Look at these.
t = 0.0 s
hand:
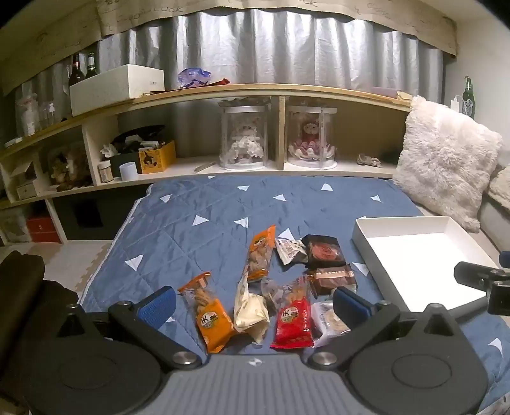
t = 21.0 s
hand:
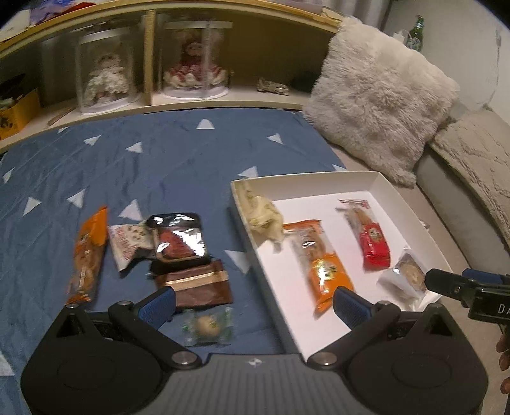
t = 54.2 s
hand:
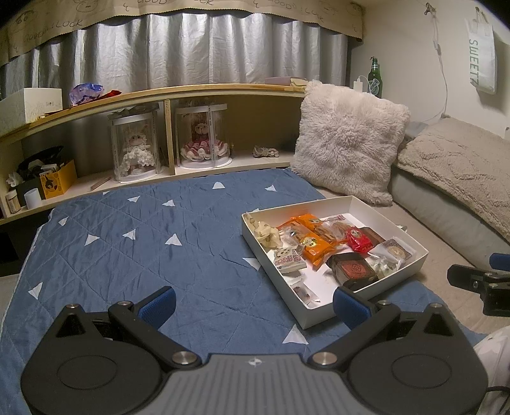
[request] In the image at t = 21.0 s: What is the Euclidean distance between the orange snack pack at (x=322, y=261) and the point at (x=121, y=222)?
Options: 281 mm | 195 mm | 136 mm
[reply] 281 mm
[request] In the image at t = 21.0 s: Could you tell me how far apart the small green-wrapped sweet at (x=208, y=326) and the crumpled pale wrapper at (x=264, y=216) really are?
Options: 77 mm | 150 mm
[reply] 150 mm
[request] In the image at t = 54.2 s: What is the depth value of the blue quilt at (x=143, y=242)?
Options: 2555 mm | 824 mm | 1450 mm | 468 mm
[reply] 468 mm
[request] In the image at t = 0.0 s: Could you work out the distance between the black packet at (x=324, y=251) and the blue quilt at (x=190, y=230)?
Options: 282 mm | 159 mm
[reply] 282 mm
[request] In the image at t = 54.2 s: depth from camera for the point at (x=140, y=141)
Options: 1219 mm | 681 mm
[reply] 681 mm
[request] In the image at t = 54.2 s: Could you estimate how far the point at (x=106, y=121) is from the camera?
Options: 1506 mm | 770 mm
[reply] 770 mm
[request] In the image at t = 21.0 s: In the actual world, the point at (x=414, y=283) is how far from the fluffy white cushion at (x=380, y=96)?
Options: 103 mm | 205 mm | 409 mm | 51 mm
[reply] 409 mm
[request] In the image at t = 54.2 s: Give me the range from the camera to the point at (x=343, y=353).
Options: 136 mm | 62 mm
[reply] 62 mm
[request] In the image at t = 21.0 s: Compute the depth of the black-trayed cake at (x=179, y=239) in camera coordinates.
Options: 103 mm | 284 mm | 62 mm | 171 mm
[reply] 284 mm
